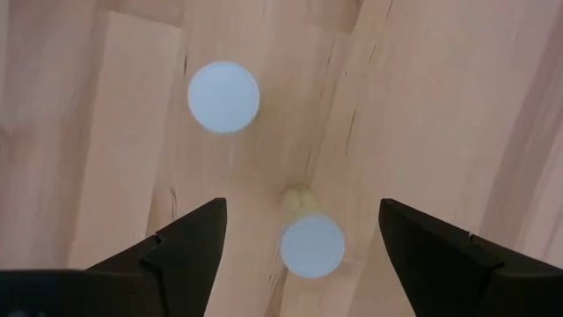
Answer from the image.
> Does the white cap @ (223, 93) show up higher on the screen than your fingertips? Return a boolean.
true
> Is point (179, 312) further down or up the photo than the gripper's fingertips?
down
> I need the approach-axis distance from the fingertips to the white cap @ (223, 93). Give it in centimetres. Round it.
1
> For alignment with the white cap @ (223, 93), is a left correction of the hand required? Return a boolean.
true
